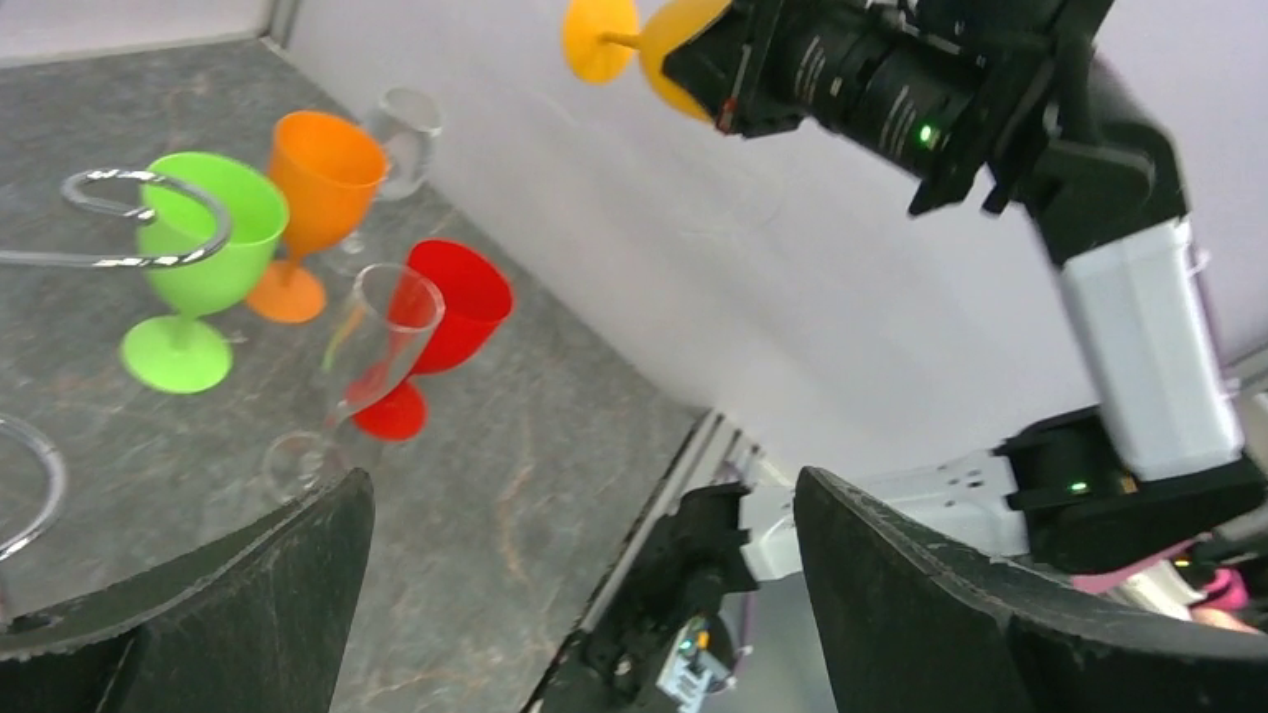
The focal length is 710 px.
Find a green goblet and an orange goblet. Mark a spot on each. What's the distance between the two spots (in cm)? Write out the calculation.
Green goblet: pixel (177, 354), depth ≈ 55.0 cm
Orange goblet: pixel (331, 196), depth ≈ 53.0 cm
Difference across the image ≈ 17.4 cm
Depth difference = 55.0 − 53.0 = 2.0 cm
Total distance = √(difference across the image² + depth difference²) = √(17.4² + 2.0²) = 17.5 cm
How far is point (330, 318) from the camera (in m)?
0.658
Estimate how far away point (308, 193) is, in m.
0.525
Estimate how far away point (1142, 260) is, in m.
0.340
